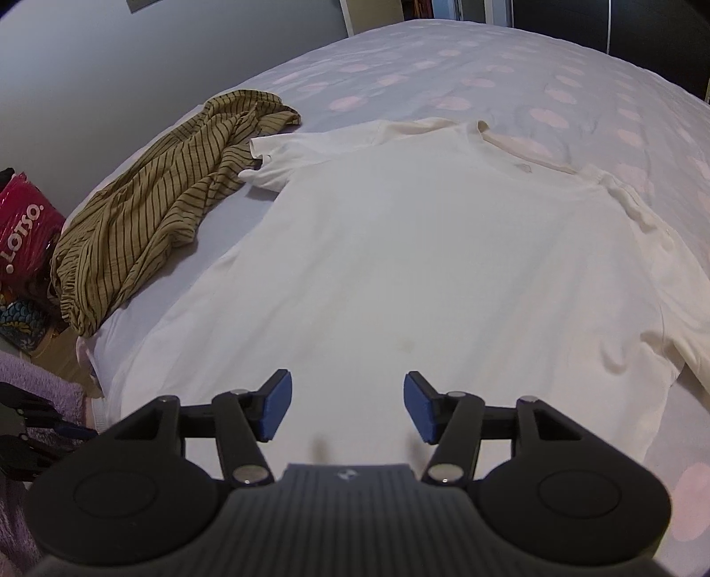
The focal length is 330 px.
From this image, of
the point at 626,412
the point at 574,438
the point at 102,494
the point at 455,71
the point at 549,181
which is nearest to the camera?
the point at 102,494

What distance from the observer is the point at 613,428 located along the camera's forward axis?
173mm

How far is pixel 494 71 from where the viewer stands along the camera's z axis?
22.55 inches

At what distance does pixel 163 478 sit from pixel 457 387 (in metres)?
0.206

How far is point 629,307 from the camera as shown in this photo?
22.3 cm

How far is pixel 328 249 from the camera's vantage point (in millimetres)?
321

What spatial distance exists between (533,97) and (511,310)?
502 millimetres

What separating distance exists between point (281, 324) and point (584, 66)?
106.6 cm

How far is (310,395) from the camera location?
240mm

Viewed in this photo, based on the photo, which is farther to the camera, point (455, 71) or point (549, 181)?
point (455, 71)

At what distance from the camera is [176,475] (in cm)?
5.2

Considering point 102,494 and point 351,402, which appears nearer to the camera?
point 102,494

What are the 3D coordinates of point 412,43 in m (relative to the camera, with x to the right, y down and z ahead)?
(0.196, -0.801, 0.805)

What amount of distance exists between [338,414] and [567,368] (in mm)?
174

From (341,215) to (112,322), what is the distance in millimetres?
304

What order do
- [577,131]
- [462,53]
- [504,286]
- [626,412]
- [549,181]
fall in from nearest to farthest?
[626,412] → [504,286] → [549,181] → [577,131] → [462,53]

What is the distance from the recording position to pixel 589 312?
9.06 inches

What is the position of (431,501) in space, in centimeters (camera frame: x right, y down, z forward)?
(1.4, 3.4, 4.9)

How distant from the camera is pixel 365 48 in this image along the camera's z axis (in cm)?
84.9

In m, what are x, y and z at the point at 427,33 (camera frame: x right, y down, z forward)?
(0.277, -0.957, 0.896)

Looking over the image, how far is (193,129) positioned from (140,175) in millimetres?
188

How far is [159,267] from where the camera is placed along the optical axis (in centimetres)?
36.4

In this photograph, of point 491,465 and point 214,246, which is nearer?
point 491,465
